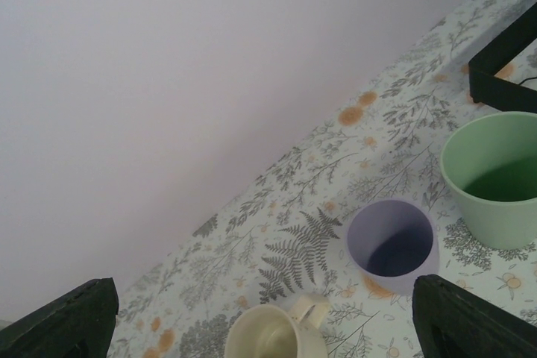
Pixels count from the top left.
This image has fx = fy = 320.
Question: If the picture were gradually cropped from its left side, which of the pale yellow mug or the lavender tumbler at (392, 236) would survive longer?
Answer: the lavender tumbler

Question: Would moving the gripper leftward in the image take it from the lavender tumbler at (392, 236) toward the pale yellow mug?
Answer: yes

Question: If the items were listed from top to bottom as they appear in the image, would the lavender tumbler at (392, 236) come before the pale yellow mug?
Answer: yes

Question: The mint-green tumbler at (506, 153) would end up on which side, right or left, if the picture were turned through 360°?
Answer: right

